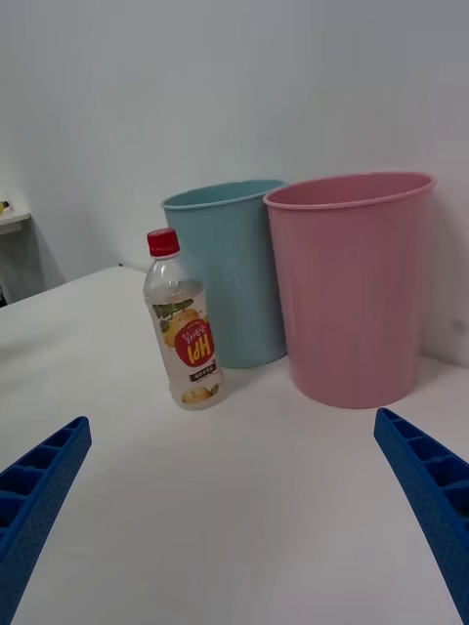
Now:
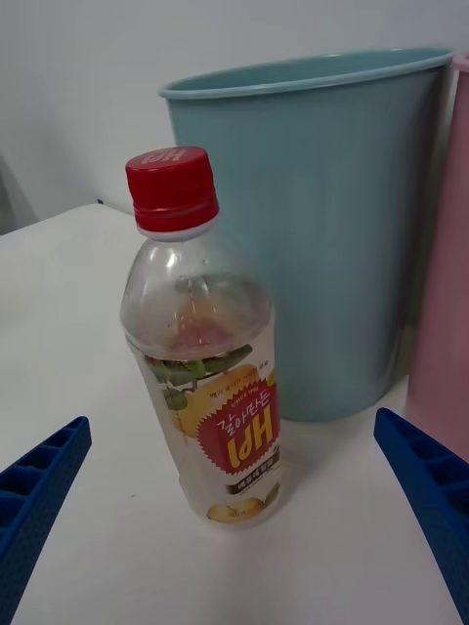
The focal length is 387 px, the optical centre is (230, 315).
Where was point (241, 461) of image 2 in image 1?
[195, 360]
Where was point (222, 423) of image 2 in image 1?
[183, 335]
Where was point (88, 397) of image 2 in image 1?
[118, 367]
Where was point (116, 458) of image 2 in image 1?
[135, 390]
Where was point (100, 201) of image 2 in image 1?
[120, 264]
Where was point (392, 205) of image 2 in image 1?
[259, 248]
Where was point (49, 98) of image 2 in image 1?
[87, 194]
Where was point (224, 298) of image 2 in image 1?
[182, 280]
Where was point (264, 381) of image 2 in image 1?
[202, 319]
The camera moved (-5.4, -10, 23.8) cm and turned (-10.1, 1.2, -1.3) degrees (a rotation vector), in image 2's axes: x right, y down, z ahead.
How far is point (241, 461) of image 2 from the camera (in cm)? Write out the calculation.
Match in image 1: (195, 360)
Lens distortion: small
With the camera's turn undone = (195, 360) rotated by (10.1, -1.2, 1.3) degrees = (187, 291)
Disparity in y = 291 − 461 = -170 px
Pixels from centre = 291 − 315 = -24 px
Depth = (focal length × move down − pixels from centre × move ahead) ÷ disparity = (387 × (-10) − (-24) × 23.8) ÷ (-170) = (-3870 − (-571.2)) ÷ (-170) = -3298.8 ÷ (-170) = 19.4 cm
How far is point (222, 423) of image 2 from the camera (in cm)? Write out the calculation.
Match in image 1: (183, 335)
Lens distortion: small
With the camera's turn undone = (183, 335) rotated by (10.1, -1.2, 1.3) degrees = (175, 265)
Disparity in y = 265 − 423 = -158 px
Pixels from centre = 265 − 315 = -50 px
Depth = (focal length × move down − pixels from centre × move ahead) ÷ disparity = (387 × (-10) − (-50) × 23.8) ÷ (-158) = (-3870 − (-1190)) ÷ (-158) = -2680 ÷ (-158) = 17.0 cm
